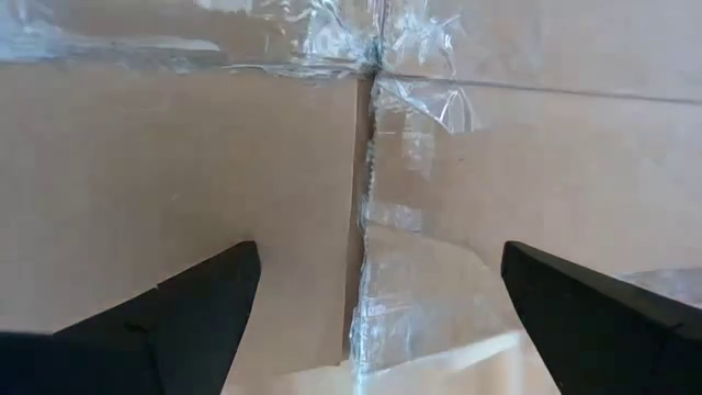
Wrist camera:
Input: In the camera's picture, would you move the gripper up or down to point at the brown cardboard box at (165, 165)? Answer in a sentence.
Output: Seen from the hand camera, aiming at the brown cardboard box at (165, 165) calls for a shift up.
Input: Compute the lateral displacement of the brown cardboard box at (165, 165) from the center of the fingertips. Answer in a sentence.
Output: The side offset from the fingertips to the brown cardboard box at (165, 165) works out to 61mm to the left.
